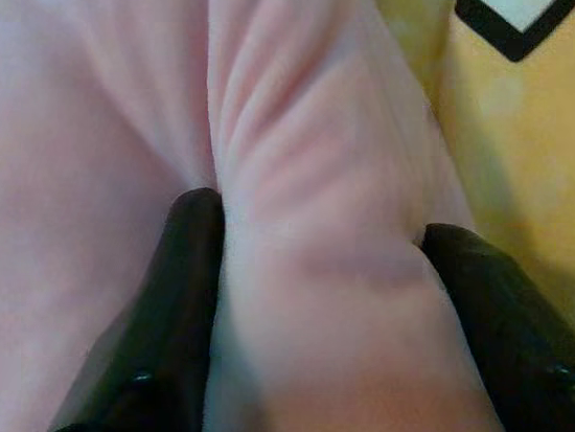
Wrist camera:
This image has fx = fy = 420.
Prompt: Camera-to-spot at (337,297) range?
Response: 6.9 cm

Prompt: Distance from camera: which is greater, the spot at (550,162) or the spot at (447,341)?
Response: the spot at (550,162)

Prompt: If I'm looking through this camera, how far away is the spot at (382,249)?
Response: 7.4 cm

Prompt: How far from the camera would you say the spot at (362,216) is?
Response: 7.5 cm

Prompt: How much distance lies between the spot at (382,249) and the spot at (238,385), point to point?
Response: 3.2 cm

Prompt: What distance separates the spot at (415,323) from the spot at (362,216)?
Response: 2.0 cm

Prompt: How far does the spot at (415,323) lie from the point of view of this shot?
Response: 6.9 cm

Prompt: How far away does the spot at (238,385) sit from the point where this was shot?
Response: 6.6 cm

